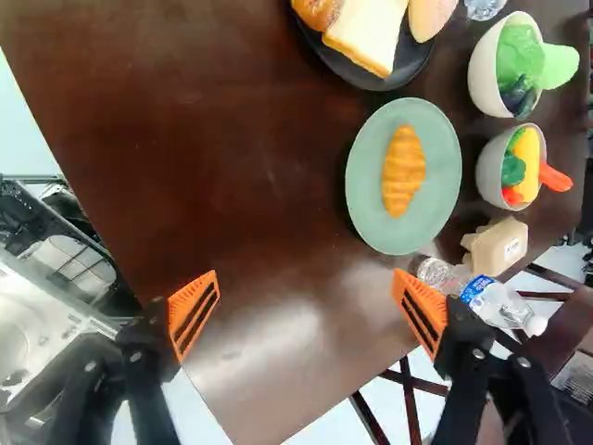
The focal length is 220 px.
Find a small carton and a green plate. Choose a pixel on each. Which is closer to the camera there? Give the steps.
Small carton: pixel (496, 248), depth ~ 44.3 cm
Green plate: pixel (365, 205), depth ~ 37.0 cm
Comparison: 37.0 < 44.3
Closer to the camera: green plate
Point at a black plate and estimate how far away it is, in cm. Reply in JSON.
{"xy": [409, 69], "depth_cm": 34.5}
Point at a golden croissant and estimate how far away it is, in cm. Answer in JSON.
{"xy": [405, 171], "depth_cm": 34.3}
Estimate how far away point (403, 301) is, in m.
0.164
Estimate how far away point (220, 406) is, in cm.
33.5
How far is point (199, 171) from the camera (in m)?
0.269
